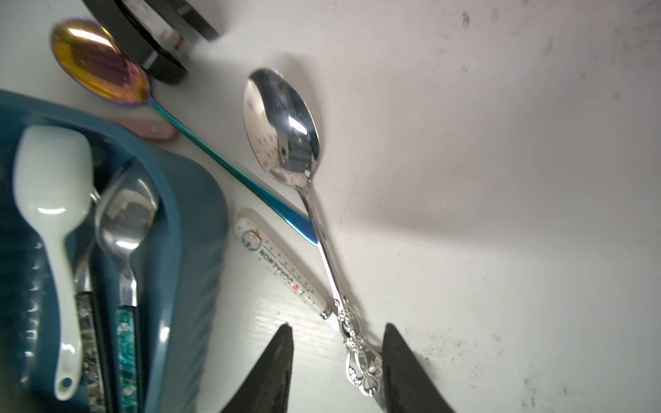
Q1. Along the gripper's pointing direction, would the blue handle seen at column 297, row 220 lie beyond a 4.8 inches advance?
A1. no

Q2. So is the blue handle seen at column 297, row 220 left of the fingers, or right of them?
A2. left

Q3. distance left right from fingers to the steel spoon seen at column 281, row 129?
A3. left: 1.2 inches

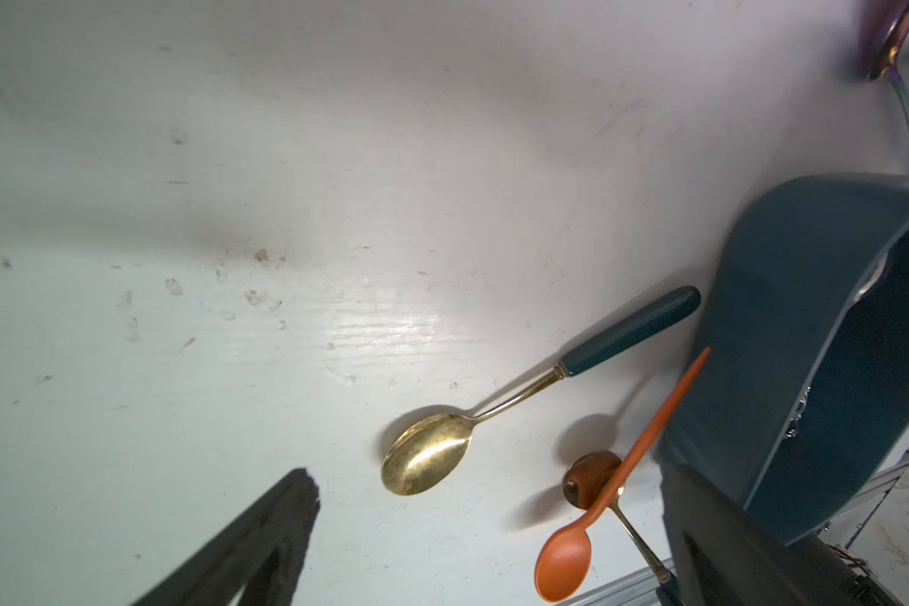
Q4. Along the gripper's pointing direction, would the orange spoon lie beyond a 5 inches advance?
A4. no

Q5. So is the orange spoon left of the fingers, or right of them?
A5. right

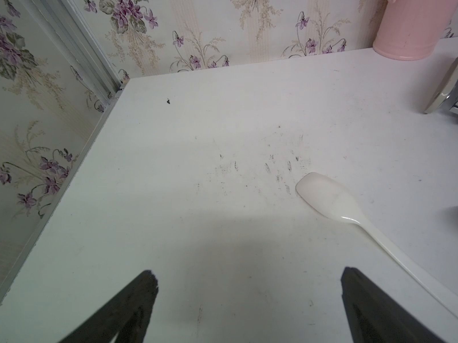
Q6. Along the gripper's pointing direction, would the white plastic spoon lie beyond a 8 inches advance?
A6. no

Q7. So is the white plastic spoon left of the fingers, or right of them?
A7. right

